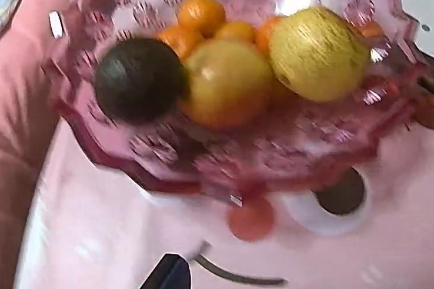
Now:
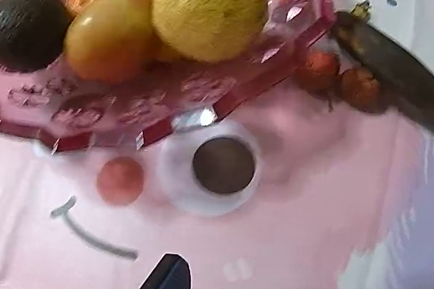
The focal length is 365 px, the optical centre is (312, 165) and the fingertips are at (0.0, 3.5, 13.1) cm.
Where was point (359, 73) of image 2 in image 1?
[430, 98]
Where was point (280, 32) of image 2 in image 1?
[375, 72]
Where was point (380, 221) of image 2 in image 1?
out of view
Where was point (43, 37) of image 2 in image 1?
[165, 89]
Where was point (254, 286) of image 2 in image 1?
[386, 284]
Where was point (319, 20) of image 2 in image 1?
[414, 63]
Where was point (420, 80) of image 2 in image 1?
out of view
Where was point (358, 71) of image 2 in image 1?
[428, 96]
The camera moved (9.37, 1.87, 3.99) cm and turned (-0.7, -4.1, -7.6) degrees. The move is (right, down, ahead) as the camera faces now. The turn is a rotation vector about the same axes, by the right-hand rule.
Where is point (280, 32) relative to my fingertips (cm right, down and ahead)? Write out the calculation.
Same point in image 1: (375, 72)
Lens distortion: small
Corrected for the turn = (375, 72) rotated by (0.7, 4.1, 7.6) degrees = (415, 77)
Shift in x = 415 - 280 = 135 px
Pixels from centre = 415 - 312 = 103 px
Depth = (focal length * move right - pixels from centre * move ahead) / shift = (365 * 9.37 - 103 * 3.99) / 135 = (3420.05 - 410.97) / 135 = 3009.08 / 135 = 22.3 cm
Right of the camera: about -2.0 cm
Down from the camera: about -8.6 cm
From the fingertips = (right, down, depth) - fingertips = (-2.0, -8.6, 22.3) - (0.0, 3.5, 13.1) = (-2.0, -12.1, 9.2) cm
Between the fingers? no
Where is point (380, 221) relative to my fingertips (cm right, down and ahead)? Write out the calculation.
Same point in image 1: out of view, so can't triangulate
Estimated depth: about 23.6 cm
Right of the camera = (x - centre x) * depth / focal length = (380 - 312) * 23.6 / 365 = 4.4 cm
Down from the camera = (y - centre y) * depth / focal length = (221 - 165) * 23.6 / 365 = 3.6 cm
From the fingertips = (right, down, depth) - fingertips = (4.4, 3.6, 23.6) - (0.0, 3.5, 13.1) = (4.4, 0.1, 10.5) cm
Between the fingers? no
